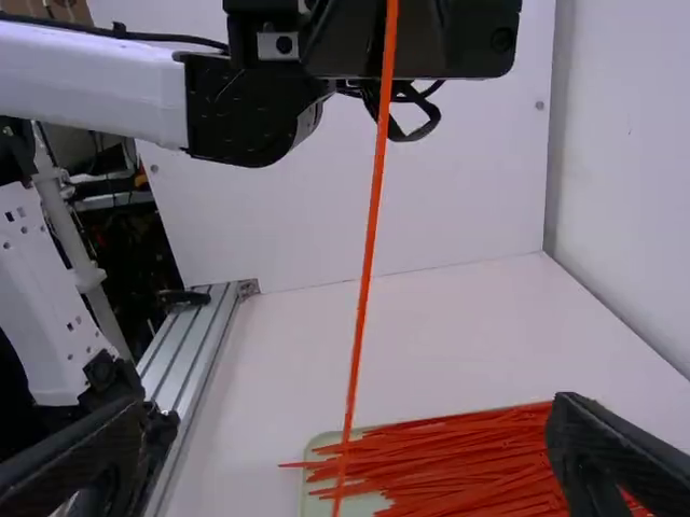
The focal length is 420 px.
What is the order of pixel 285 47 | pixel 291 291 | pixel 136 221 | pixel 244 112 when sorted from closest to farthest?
pixel 285 47 < pixel 244 112 < pixel 291 291 < pixel 136 221

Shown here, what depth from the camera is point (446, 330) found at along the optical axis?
2.320 feet

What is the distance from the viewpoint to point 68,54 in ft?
0.785

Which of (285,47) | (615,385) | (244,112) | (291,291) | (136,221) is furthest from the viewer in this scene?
(136,221)

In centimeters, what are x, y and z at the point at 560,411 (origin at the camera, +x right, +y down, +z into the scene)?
(4.6, 3.2, 9.0)

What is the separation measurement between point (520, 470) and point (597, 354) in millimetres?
250

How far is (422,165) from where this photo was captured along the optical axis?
81.2cm

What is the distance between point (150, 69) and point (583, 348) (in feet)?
2.124

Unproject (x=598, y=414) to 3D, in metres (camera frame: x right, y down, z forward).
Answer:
(0.047, 0.028, 0.078)

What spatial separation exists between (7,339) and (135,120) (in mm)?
256

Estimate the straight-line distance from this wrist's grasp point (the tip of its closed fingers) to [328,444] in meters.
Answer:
0.475

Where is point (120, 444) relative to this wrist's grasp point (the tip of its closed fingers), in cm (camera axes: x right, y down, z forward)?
(-4.7, 0.2, -1.0)

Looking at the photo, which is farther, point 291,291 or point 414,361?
point 291,291

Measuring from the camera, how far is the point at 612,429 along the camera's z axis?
73mm

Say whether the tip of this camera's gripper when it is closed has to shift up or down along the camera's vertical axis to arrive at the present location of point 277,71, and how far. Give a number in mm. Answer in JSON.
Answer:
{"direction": "up", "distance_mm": 112}

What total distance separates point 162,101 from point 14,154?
186 mm

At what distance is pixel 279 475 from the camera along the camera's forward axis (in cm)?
50.1

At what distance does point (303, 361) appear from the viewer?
68.9 cm

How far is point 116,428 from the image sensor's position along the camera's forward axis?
84 millimetres

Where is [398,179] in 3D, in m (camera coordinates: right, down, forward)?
(0.101, -0.163, 0.821)

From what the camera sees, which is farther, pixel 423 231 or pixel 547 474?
pixel 423 231

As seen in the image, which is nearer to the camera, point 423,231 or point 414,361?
point 414,361

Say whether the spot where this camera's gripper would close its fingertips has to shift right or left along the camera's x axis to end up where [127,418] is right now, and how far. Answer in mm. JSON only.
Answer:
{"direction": "left", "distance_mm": 47}

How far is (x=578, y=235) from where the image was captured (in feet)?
2.621

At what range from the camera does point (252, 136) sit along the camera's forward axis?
0.236 metres

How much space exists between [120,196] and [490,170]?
146.8cm

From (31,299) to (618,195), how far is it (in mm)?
778
